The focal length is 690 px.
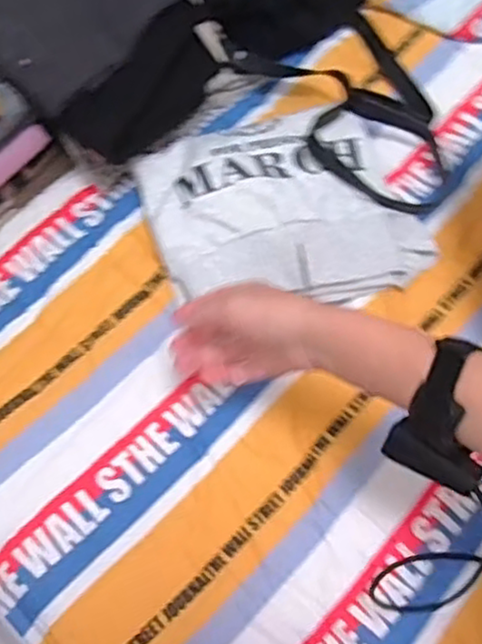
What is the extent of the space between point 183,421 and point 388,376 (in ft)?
0.909

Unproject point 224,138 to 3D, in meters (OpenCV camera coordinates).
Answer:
(-0.017, -0.196, 0.757)

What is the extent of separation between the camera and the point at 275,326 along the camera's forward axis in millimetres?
499

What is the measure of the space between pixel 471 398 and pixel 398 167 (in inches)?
16.83

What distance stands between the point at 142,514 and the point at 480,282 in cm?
41.4

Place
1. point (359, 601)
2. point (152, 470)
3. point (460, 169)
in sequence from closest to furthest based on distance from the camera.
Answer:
point (359, 601) < point (152, 470) < point (460, 169)

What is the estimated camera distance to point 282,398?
682 mm

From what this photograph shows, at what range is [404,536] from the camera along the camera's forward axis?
617mm

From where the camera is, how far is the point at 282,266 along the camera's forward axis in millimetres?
710

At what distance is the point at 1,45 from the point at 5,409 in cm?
35.3

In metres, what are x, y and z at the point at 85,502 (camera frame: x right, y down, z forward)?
(-0.142, 0.167, 0.641)

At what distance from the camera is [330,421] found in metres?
0.670

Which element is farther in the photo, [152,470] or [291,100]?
[291,100]

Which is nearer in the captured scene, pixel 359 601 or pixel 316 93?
pixel 359 601

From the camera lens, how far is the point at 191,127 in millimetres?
830

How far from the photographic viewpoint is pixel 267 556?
2.024ft

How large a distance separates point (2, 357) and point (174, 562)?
0.881ft

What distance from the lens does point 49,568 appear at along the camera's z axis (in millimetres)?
622

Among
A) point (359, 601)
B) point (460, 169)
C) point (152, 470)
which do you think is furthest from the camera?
point (460, 169)

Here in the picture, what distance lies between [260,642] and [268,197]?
0.422m

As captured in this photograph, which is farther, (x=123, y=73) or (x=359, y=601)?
(x=123, y=73)

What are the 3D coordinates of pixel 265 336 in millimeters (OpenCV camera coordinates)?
(18, 11, 506)

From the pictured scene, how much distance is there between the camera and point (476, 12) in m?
0.831
